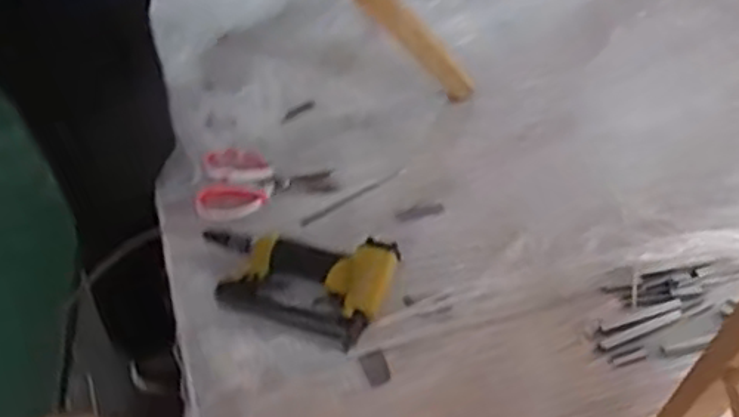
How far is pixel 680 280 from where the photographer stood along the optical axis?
974 mm

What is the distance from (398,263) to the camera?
3.248 feet

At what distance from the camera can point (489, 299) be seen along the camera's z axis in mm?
971

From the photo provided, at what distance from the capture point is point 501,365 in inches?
36.58

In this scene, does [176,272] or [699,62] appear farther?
[699,62]

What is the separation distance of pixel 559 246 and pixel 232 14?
2.216 ft

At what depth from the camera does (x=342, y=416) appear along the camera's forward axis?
2.996ft

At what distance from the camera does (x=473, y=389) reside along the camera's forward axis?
91.5 centimetres

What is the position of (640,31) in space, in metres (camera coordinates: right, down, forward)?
(0.394, -0.257, 1.206)

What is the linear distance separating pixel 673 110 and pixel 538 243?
304 mm

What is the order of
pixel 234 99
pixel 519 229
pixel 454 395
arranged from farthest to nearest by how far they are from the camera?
1. pixel 234 99
2. pixel 519 229
3. pixel 454 395

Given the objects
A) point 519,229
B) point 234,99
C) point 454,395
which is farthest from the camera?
point 234,99

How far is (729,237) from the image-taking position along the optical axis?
3.306ft

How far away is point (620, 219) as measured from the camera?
1017mm

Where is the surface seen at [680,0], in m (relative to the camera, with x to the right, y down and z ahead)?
(0.467, -0.312, 1.247)

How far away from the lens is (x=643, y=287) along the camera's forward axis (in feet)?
3.184

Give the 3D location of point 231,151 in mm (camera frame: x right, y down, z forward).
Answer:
(-188, -77, 1123)

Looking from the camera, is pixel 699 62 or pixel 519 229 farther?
pixel 699 62

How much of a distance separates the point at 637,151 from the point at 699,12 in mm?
292

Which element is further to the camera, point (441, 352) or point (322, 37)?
point (322, 37)

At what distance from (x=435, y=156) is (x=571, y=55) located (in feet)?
0.881

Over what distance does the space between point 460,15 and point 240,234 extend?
0.506 metres

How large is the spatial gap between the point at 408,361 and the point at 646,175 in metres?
0.397
